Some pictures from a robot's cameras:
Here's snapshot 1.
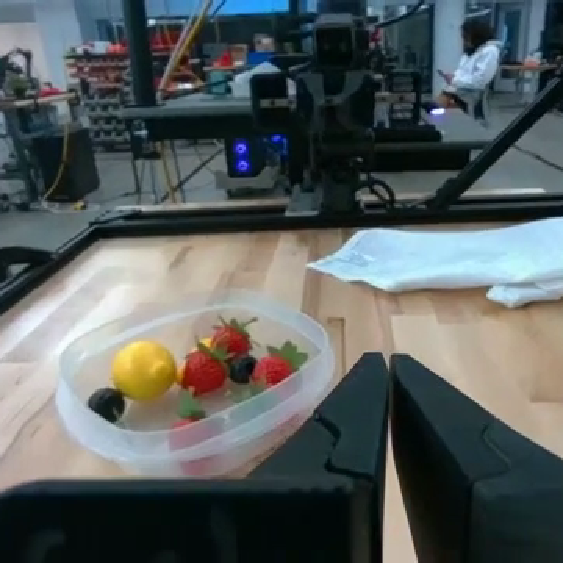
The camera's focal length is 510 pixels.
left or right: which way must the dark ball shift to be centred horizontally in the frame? Right.
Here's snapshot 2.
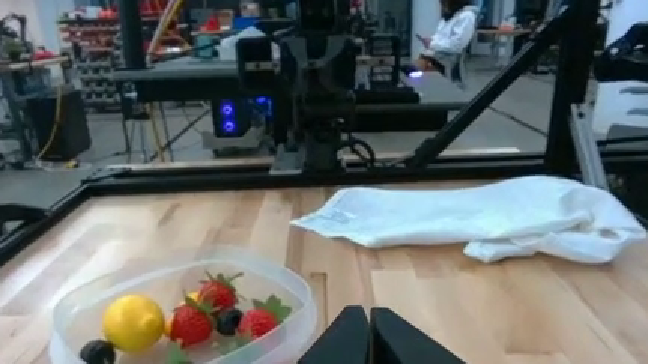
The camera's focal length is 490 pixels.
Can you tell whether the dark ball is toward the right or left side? Left.
